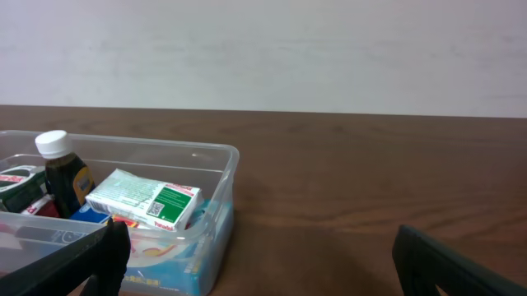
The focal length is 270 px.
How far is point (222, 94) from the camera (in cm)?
60.6
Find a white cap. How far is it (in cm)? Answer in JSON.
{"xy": [52, 141], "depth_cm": 27.4}
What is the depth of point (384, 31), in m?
0.509
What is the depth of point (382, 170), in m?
0.411
